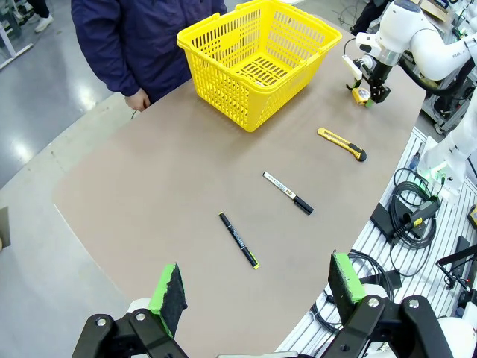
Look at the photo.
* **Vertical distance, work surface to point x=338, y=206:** 0 cm.
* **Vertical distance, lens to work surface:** 53 cm.
